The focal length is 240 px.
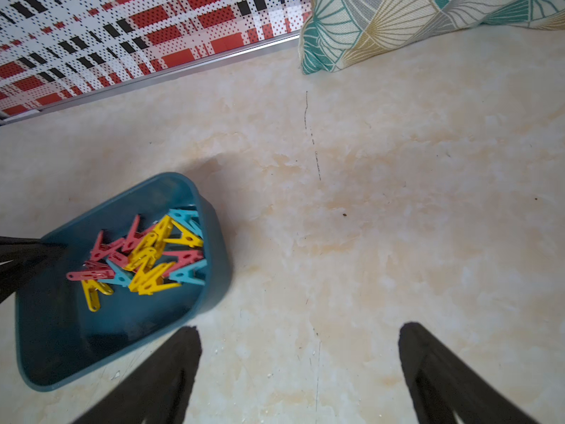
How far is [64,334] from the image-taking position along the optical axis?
0.330 meters

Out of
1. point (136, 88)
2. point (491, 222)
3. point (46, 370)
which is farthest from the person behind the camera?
point (136, 88)

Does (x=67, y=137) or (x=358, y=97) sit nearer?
(x=358, y=97)

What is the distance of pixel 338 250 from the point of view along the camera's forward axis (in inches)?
10.92

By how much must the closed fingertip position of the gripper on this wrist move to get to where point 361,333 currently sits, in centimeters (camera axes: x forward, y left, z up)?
(14.8, -7.7, -6.8)

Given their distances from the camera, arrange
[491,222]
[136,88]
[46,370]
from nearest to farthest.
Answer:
[491,222] < [46,370] < [136,88]

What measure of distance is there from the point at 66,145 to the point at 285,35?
0.484 metres

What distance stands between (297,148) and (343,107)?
8.7cm

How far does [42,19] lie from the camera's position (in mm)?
423

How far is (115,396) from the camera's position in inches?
2.51

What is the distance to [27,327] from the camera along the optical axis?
0.301m

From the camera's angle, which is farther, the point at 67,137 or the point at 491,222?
the point at 67,137

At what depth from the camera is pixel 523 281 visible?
0.215 m

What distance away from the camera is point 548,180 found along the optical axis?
0.769 feet

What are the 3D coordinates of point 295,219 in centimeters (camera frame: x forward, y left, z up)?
(30.7, -1.7, -0.9)

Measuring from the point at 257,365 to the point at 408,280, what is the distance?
186 mm

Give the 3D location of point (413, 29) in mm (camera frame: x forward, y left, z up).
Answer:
(280, -162, 209)

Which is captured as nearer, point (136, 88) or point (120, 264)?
point (120, 264)

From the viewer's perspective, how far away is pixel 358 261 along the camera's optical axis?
0.876ft

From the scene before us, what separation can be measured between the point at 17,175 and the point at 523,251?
0.852 metres

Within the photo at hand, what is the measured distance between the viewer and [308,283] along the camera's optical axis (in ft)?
0.906

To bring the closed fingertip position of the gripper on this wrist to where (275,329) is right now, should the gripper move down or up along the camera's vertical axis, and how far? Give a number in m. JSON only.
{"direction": "down", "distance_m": 0.075}

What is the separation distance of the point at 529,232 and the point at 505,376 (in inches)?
5.10

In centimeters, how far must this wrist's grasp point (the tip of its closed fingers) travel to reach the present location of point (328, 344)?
18.0

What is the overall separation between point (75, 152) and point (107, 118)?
8.6cm

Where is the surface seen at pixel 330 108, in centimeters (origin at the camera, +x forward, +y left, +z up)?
(34.5, -7.2, 14.3)

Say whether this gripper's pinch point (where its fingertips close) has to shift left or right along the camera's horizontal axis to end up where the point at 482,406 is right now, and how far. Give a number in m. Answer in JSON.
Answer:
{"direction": "right", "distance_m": 0.043}
